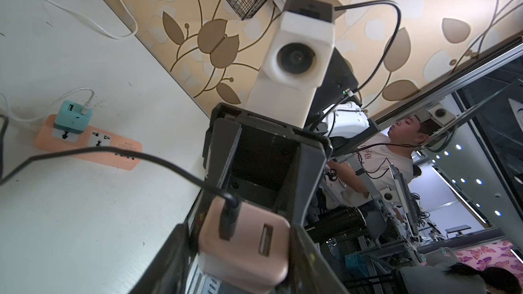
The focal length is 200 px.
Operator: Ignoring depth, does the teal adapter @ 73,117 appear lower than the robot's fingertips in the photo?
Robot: No.
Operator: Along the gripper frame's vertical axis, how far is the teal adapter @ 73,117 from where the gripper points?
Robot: Shift 49 mm down.
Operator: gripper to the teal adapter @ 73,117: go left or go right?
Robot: Going by the photo, left.
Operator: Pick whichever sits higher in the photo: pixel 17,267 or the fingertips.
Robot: In the photo, the fingertips appear higher than pixel 17,267.
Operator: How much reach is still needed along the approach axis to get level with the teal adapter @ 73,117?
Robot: 225 mm along the approach axis.
